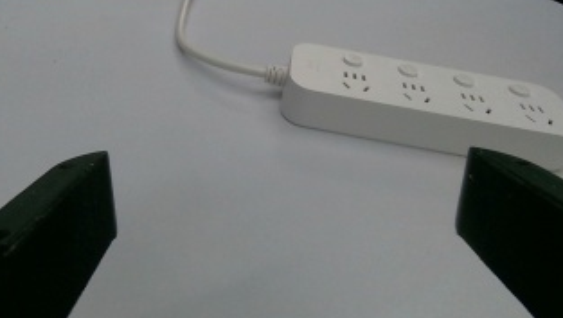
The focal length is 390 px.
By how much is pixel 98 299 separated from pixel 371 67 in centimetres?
23.4

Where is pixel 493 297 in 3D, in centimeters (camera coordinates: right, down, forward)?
(10.3, 6.7, 20.2)

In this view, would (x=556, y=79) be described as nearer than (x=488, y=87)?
No

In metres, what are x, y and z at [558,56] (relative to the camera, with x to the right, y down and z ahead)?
(0.297, -0.111, 0.444)

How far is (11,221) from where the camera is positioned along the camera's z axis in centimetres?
6.2

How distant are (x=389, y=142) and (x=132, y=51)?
0.713 ft

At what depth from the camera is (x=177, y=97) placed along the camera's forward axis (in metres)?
0.277

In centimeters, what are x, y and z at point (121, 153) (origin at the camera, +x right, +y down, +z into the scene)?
(-9.7, -0.3, 22.8)

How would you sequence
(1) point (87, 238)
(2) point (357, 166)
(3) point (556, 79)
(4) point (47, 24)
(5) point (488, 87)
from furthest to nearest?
(3) point (556, 79), (4) point (47, 24), (5) point (488, 87), (2) point (357, 166), (1) point (87, 238)

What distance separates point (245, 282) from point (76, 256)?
4.51 inches

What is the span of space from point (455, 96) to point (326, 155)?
0.341 feet

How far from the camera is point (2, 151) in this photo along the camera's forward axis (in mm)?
212

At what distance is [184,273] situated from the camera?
17.9 centimetres

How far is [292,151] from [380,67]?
10.0 centimetres

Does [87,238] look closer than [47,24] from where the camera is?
Yes

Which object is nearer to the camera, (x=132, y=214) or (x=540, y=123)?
(x=132, y=214)

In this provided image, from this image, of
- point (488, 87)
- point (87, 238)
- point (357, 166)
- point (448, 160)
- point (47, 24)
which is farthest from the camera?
point (47, 24)

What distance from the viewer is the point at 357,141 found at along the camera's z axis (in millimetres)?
276

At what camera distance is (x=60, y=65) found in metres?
0.282

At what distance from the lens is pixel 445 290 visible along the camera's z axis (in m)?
0.200

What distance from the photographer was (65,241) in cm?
7.3

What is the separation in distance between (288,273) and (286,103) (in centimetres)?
12.5

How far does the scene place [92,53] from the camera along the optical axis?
0.989 ft
